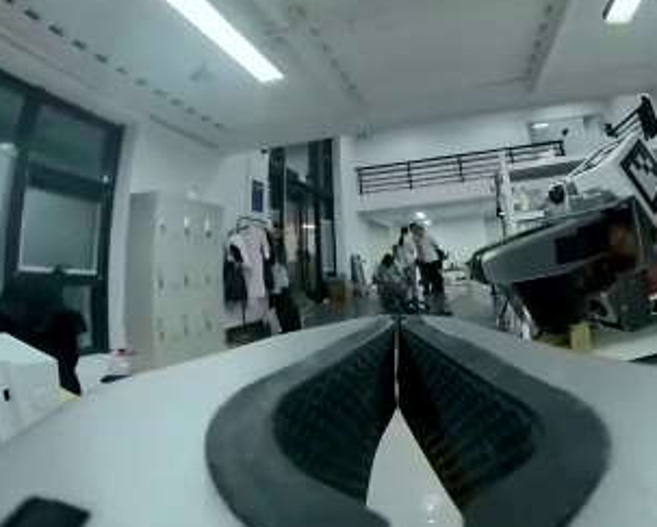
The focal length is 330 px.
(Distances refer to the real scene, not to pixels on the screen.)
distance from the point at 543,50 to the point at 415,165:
3.17 meters
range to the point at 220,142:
4.06 meters
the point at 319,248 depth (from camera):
5.44 meters
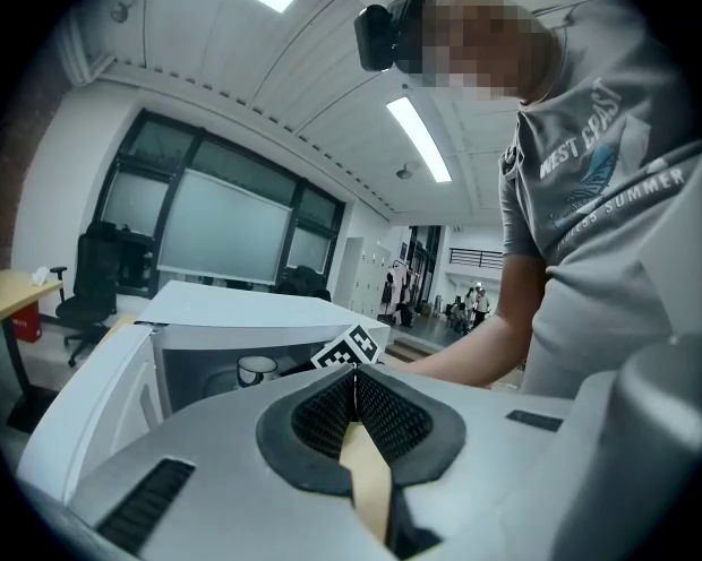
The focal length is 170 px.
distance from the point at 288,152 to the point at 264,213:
0.97 meters
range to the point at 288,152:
2.00 meters
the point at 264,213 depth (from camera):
2.37 meters
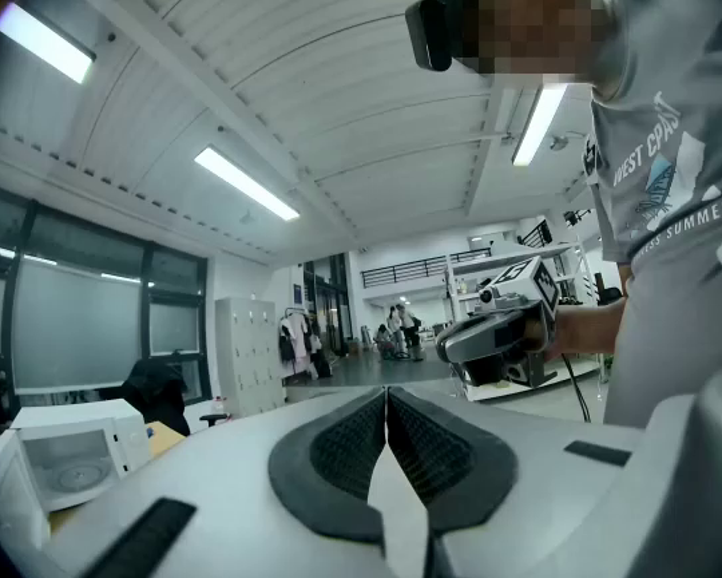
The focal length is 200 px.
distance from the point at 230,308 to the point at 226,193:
1.50 meters
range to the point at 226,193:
2.12 meters
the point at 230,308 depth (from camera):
2.61 meters
